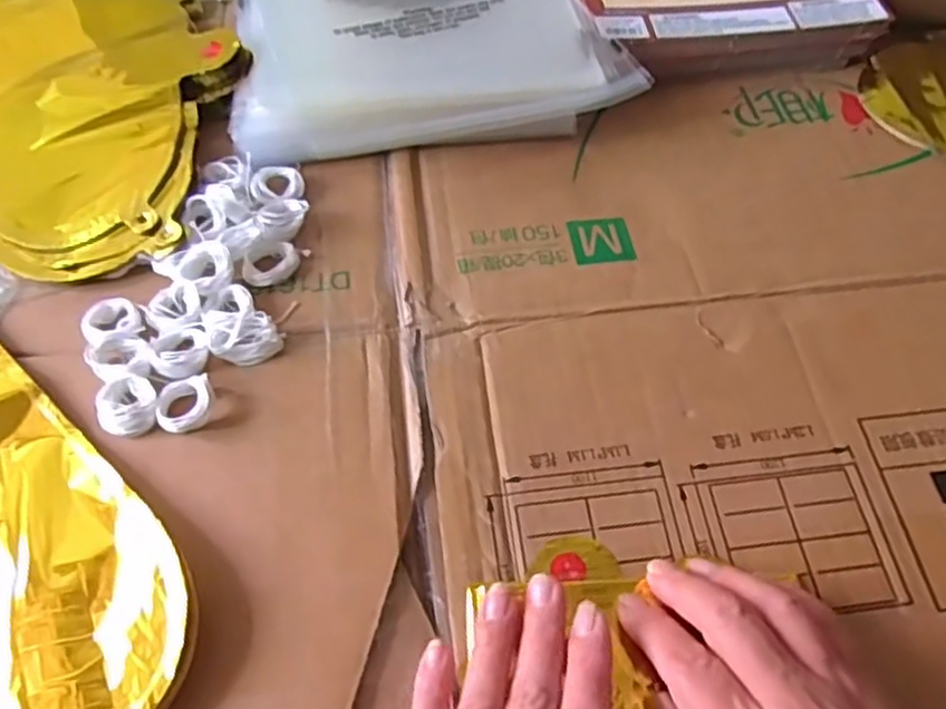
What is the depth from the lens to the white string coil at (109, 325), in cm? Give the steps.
Opposite edges: (81, 330), (143, 315)
Real span across the line of sight ≈ 3.2 cm
Span in the image = sqrt((143 - 81)^2 + (330 - 315)^2) = 64 px
Focal length ≈ 770 px
Depth = focal length * real span / span in the image = 770 * 3.2 / 64 = 38.5 cm
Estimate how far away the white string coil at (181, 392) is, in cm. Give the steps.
Opposite edges: (185, 379), (185, 433)
Real span across the line of sight ≈ 2.6 cm
Span in the image = 433 - 379 = 54 px
Depth = focal length * real span / span in the image = 770 * 2.6 / 54 = 37.1 cm
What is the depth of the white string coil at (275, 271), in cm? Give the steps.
Opposite edges: (242, 264), (299, 264)
Real span across the line of sight ≈ 3.1 cm
Span in the image = 299 - 242 = 57 px
Depth = focal length * real span / span in the image = 770 * 3.1 / 57 = 41.9 cm
